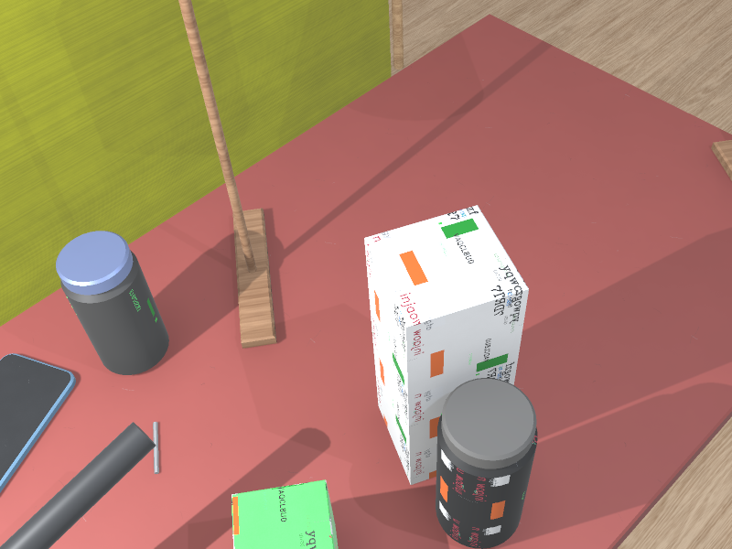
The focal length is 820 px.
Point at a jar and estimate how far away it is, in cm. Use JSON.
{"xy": [484, 461], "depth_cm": 49.0}
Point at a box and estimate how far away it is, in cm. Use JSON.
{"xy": [439, 323], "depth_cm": 47.7}
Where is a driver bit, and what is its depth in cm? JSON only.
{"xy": [156, 448], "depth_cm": 65.6}
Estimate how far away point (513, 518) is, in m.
0.565
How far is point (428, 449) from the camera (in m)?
0.592
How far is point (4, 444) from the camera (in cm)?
66.0
